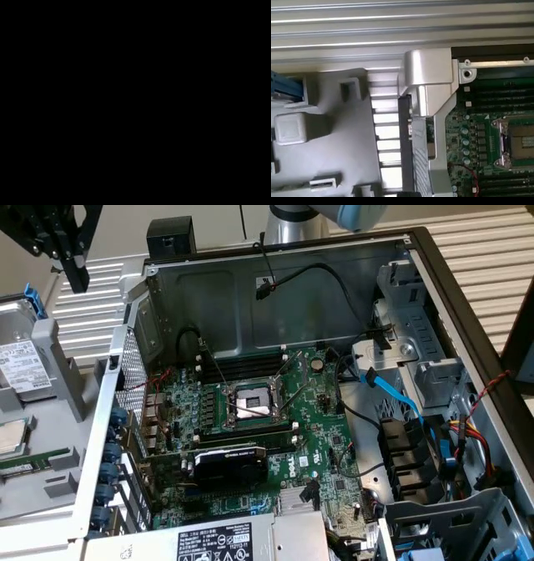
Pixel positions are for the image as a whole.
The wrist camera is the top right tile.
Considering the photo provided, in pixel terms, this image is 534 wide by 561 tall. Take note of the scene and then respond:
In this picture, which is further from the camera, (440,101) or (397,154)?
(397,154)

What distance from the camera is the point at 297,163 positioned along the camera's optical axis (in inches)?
13.84

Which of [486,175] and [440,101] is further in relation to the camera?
[486,175]

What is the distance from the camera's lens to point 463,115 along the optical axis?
1.179 ft

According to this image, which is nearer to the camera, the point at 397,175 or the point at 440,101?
the point at 440,101

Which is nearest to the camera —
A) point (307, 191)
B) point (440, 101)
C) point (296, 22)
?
point (440, 101)

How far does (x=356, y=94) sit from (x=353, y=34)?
0.338ft

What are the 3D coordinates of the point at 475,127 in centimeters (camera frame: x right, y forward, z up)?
(10.3, 35.9, -4.2)

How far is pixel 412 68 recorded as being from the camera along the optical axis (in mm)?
209

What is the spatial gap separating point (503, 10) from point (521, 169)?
9.40 inches

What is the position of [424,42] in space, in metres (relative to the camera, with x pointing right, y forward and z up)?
(0.033, 0.384, 0.085)

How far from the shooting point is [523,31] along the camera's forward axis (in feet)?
1.30

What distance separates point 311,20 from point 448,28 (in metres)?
0.21

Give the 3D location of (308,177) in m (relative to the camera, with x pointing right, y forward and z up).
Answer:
(-0.134, 0.351, -0.113)

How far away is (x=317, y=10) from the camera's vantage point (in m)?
0.38

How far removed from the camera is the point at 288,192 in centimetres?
34.7

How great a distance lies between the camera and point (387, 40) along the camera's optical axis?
0.38m

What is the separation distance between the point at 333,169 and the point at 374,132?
0.08 metres

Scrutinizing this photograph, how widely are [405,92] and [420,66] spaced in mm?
63

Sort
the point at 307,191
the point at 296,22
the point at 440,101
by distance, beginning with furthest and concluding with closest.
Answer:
the point at 296,22, the point at 307,191, the point at 440,101

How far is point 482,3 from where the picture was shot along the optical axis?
0.40m

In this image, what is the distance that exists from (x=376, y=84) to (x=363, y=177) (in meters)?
0.14

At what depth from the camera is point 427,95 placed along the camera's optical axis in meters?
0.21
